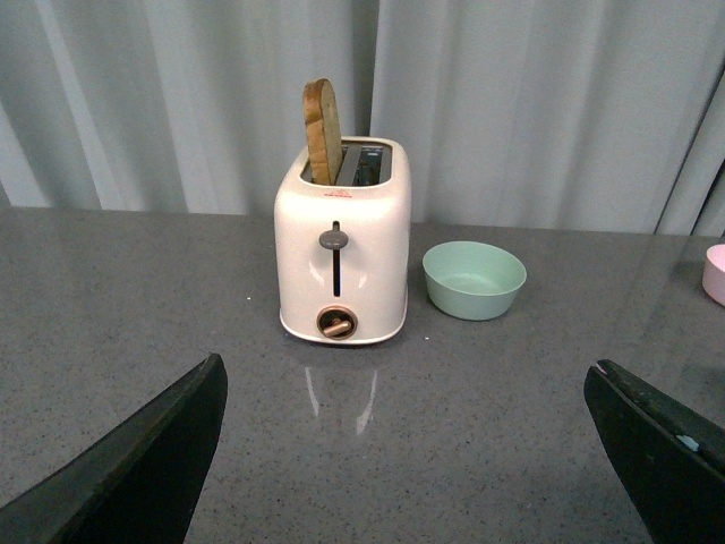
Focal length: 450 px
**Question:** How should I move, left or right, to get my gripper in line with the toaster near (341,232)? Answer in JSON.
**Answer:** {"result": "left"}

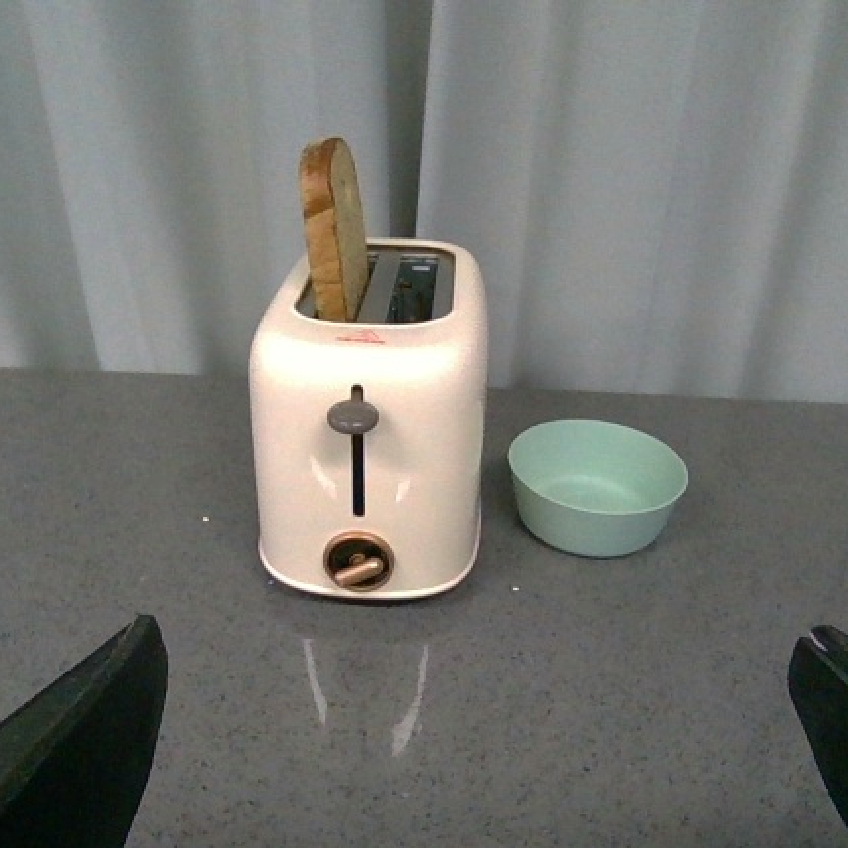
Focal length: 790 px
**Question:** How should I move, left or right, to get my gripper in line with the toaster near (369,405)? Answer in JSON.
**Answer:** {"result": "left"}

